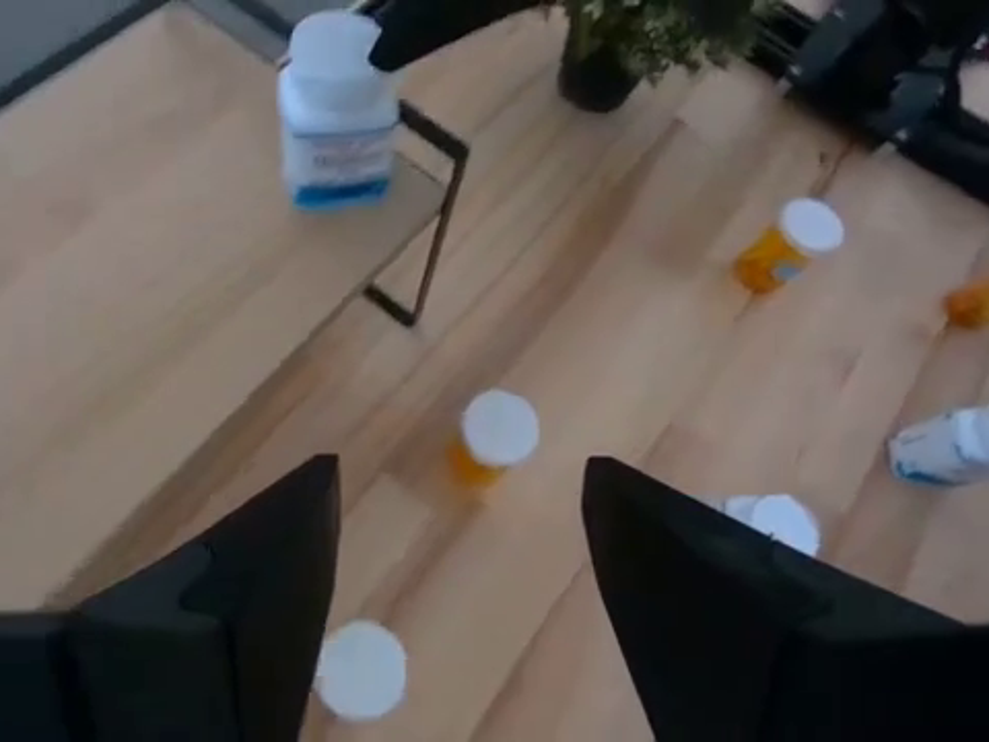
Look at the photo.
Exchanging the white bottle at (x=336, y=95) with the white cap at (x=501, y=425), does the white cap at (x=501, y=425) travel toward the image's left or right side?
left
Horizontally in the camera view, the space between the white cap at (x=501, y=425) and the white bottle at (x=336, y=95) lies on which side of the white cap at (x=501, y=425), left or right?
left
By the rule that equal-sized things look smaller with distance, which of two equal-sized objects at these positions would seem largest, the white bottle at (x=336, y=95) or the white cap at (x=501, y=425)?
the white bottle
